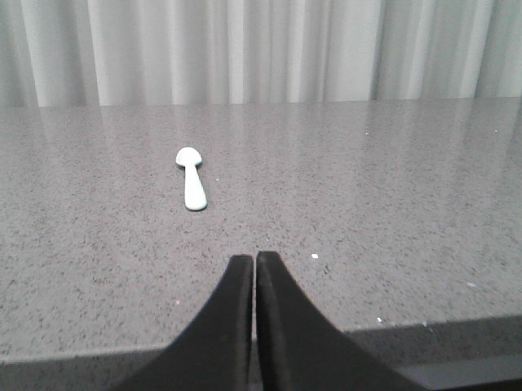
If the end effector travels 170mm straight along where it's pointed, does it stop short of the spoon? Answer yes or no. yes
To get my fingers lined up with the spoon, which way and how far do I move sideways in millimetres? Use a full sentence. With respect to the gripper tips, the lateral displacement of the spoon is 71mm to the left.
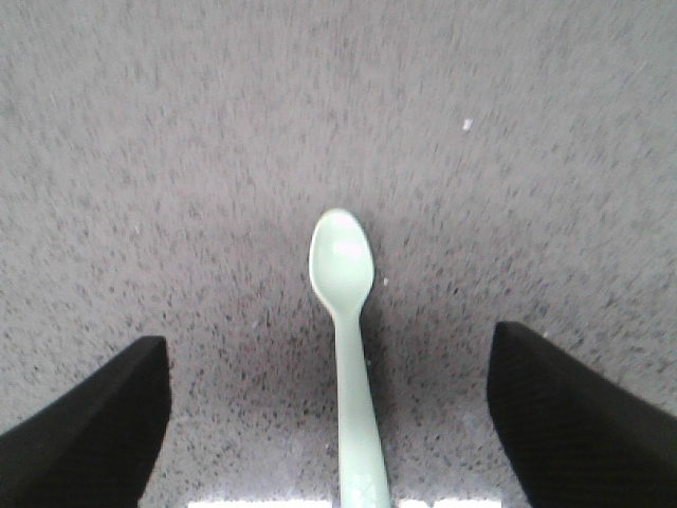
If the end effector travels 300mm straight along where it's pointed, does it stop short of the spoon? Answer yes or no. no
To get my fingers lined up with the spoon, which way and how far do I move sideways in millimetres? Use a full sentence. With respect to the gripper tips, the lateral displacement of the spoon is 10mm to the right.
